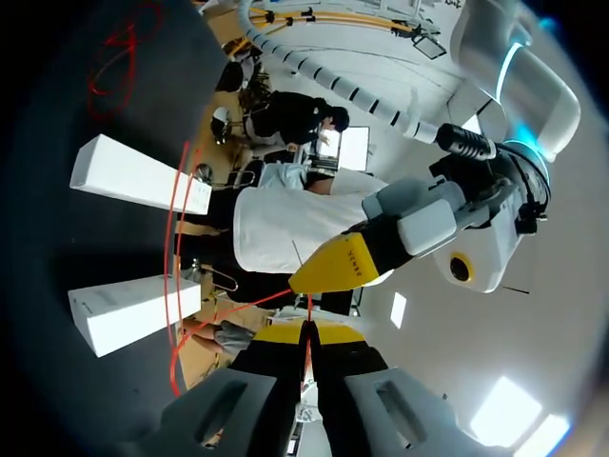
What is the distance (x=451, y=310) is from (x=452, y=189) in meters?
2.39

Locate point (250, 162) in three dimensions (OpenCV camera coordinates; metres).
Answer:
(-0.405, -0.483, 1.273)

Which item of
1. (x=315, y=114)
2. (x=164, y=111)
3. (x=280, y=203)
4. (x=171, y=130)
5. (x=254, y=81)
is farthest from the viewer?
(x=254, y=81)

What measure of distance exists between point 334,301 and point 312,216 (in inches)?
61.82

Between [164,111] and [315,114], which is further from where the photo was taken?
[315,114]

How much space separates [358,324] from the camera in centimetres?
486.0

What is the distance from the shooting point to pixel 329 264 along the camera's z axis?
104mm

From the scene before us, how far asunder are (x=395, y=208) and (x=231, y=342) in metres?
1.43

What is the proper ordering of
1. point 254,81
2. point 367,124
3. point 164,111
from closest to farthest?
1. point 164,111
2. point 254,81
3. point 367,124

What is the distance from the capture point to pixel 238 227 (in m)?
0.76

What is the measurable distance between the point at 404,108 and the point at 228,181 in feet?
9.39

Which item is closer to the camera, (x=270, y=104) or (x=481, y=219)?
(x=481, y=219)

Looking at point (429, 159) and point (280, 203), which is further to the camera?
point (429, 159)

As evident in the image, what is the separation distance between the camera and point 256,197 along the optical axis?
2.557ft

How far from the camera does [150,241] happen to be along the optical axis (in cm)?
33.0

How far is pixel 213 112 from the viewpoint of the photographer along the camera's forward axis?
4.490 ft

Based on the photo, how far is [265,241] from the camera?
76.3cm

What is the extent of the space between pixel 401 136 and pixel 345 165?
6.639 ft

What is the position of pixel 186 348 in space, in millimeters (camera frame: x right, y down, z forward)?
(-1158, 1084, 1377)

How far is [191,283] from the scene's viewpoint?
37.0 centimetres

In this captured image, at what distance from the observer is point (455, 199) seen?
11.1cm

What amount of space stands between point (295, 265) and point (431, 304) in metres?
2.35

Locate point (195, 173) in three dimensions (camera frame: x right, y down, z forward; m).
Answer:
(-0.915, -0.473, 1.368)
